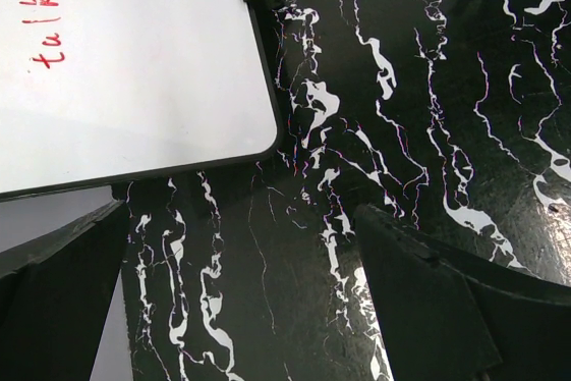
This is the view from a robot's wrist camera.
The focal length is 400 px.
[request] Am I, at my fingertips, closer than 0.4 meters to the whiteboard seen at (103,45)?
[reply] Yes.
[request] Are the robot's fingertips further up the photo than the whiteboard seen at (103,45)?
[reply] No.
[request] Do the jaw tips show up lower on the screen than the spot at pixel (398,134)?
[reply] Yes.
